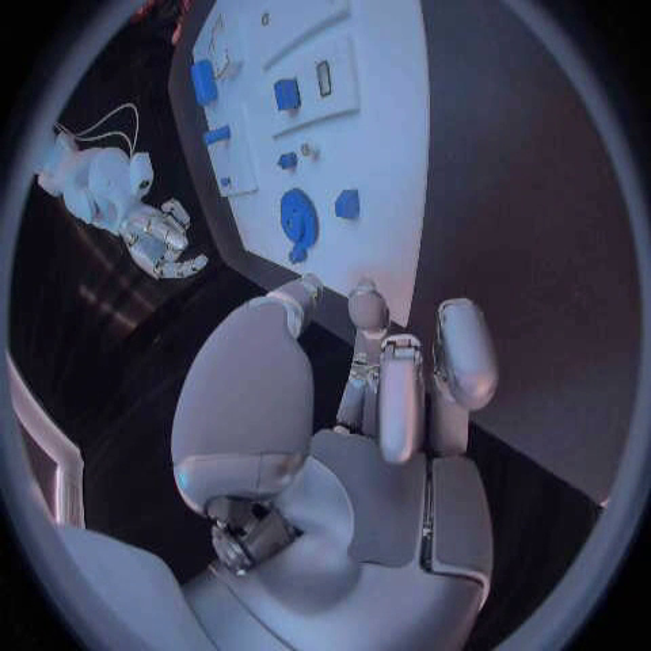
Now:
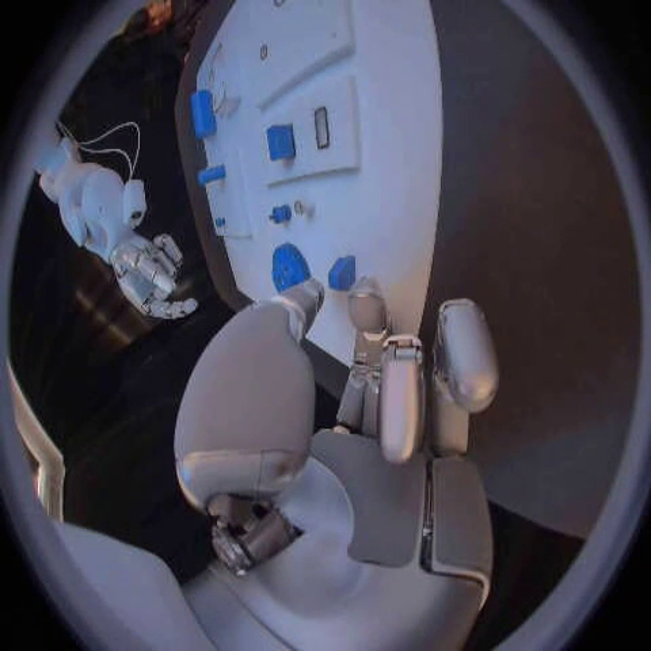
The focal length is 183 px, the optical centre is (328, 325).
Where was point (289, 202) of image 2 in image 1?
[295, 148]
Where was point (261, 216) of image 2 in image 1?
[267, 167]
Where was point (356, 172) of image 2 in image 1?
[356, 114]
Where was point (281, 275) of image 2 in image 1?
[289, 220]
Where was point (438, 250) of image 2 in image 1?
[432, 175]
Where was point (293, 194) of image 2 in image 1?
[299, 140]
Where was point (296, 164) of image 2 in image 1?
[301, 113]
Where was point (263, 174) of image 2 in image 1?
[269, 126]
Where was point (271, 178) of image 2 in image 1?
[277, 128]
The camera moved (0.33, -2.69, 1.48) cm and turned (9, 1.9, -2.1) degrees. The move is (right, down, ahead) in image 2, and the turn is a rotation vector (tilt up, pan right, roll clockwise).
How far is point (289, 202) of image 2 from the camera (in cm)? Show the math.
Same point in image 1: (295, 148)
Lens distortion: too large to triangulate
Depth: about 16.3 cm
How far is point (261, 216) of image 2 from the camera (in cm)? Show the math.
Same point in image 1: (267, 167)
Lens distortion: too large to triangulate
Depth: about 20.3 cm
